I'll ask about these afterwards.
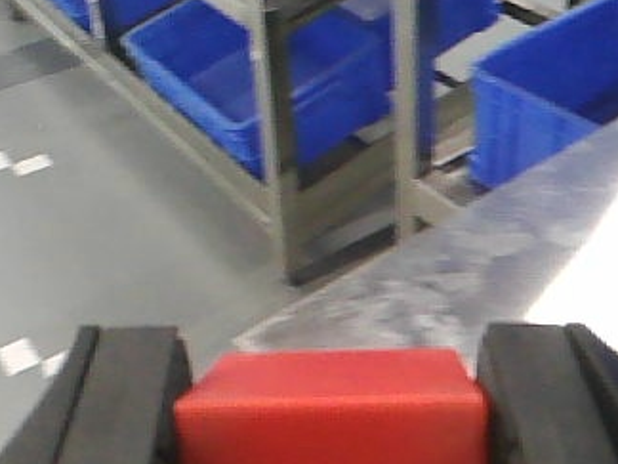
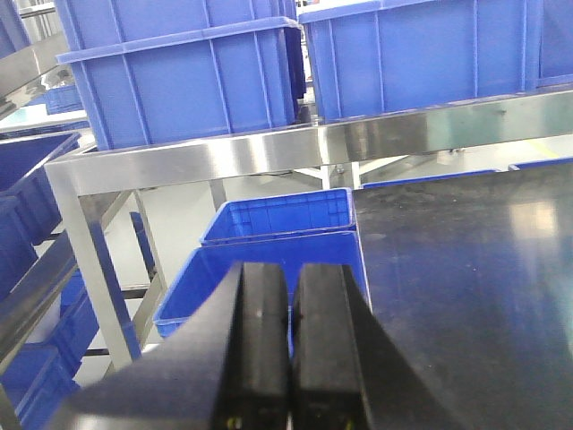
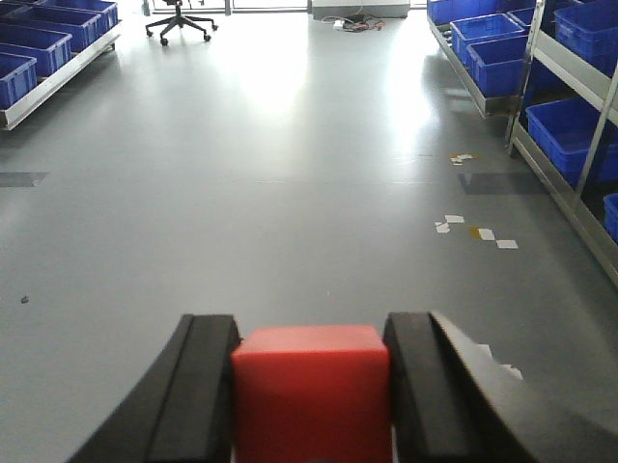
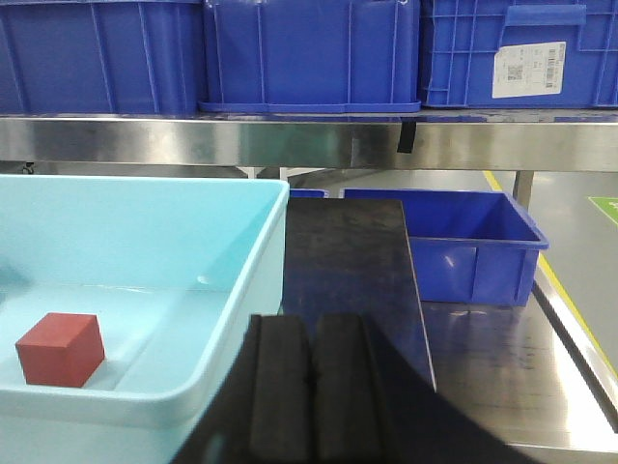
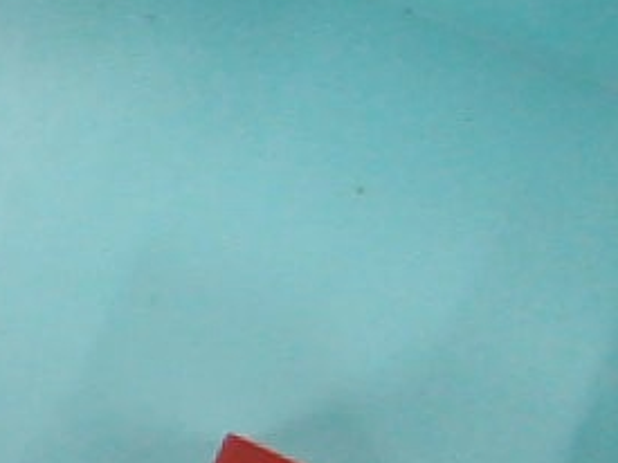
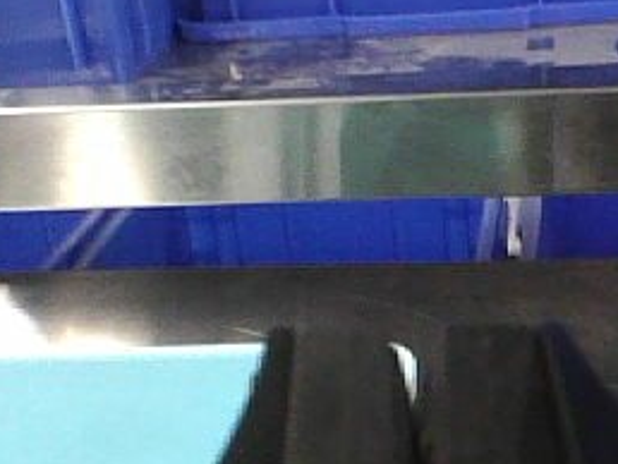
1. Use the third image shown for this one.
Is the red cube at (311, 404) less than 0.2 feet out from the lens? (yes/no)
no
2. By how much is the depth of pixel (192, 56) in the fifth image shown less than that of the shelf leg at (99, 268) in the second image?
1.7 feet
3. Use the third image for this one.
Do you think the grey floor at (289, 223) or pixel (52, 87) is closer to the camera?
the grey floor at (289, 223)
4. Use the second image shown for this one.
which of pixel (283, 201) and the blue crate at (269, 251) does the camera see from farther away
pixel (283, 201)
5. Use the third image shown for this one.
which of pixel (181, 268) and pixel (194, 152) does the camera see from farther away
pixel (194, 152)
